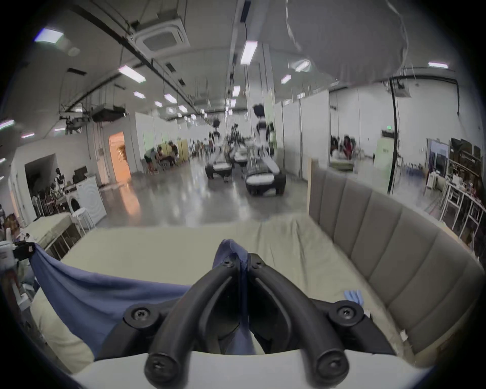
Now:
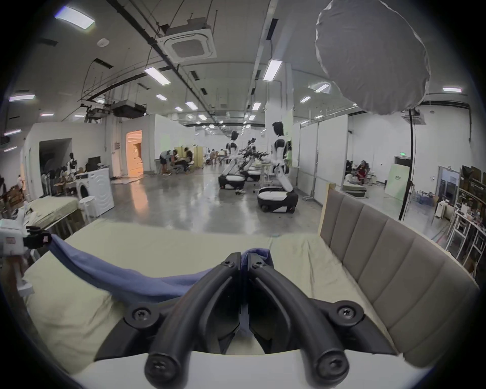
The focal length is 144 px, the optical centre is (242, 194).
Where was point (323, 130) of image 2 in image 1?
[304, 108]
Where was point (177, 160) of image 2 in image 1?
[162, 156]
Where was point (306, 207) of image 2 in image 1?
[295, 187]
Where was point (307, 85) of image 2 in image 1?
[286, 64]
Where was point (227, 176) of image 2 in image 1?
[214, 165]
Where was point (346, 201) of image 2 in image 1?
[330, 177]
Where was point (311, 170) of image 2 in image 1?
[296, 149]
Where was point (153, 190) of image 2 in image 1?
[142, 191]
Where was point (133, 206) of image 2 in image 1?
[125, 210]
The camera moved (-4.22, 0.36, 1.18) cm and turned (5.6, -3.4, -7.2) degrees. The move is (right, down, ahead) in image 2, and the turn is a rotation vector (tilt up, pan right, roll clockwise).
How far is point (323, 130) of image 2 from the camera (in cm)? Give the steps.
Match in image 1: (304, 108)
Lens distortion: too large to triangulate
Depth ≈ 251.1 cm
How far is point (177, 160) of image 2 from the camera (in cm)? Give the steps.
Match in image 1: (162, 156)
Lens distortion: too large to triangulate
Depth ≈ 636.6 cm
